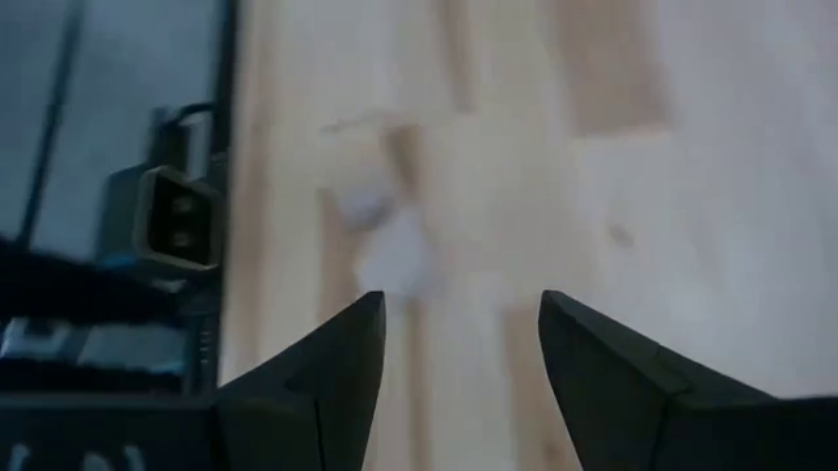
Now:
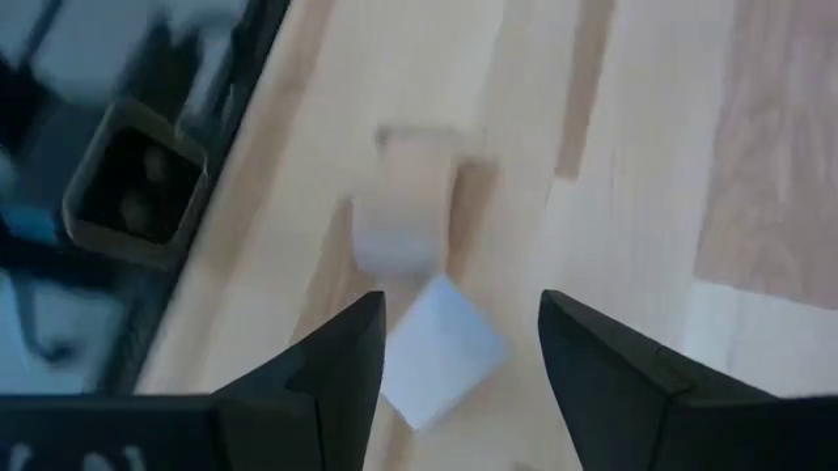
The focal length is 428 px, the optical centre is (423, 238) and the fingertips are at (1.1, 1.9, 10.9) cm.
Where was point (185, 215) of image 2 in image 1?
[212, 240]
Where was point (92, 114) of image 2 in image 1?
[135, 183]
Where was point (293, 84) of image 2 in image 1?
[262, 125]
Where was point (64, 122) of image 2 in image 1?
[117, 195]
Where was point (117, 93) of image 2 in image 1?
[146, 166]
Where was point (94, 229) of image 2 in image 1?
[163, 256]
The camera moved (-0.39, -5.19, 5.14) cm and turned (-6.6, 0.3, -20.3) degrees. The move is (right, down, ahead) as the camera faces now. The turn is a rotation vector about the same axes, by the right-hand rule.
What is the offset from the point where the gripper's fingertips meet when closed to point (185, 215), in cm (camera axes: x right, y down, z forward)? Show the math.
Match in image 1: (212, 240)
Lens distortion: small
With the camera's turn undone = (212, 240) rotated by (6.6, -0.3, 20.3) degrees = (227, 116)
Shift in y = 116 - 215 = -99 px
Pixels from centre = 116 - 238 = -122 px
Depth = (focal length * move down - pixels from centre * move ahead) / shift = (428 * (-5.19) - (-122) * 5.14) / (-99) = (-2221.32 - (-627.08)) / (-99) = -1594.24 / (-99) = 16.1 cm
Right of the camera: about -9.1 cm
Down from the camera: about -0.9 cm
Offset = (right, down, depth) - fingertips = (-9.1, -0.9, 16.1) - (1.1, 1.9, 10.9) = (-10.2, -2.8, 5.2) cm
Between the fingers? no
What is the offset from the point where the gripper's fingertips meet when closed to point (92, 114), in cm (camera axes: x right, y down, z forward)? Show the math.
Match in image 1: (135, 183)
Lens distortion: small
With the camera's turn undone = (135, 183) rotated by (6.6, -0.3, 20.3) degrees = (169, 31)
Shift in y = 31 - 114 = -83 px
Pixels from centre = 31 - 238 = -207 px
Depth = (focal length * move down - pixels from centre * move ahead) / shift = (428 * (-5.19) - (-207) * 5.14) / (-83) = (-2221.32 - (-1063.98)) / (-83) = -1157.34 / (-83) = 13.9 cm
Right of the camera: about -10.9 cm
Down from the camera: about -4.1 cm
Offset = (right, down, depth) - fingertips = (-10.9, -4.1, 13.9) - (1.1, 1.9, 10.9) = (-12.0, -6.0, 3.0) cm
Between the fingers? no
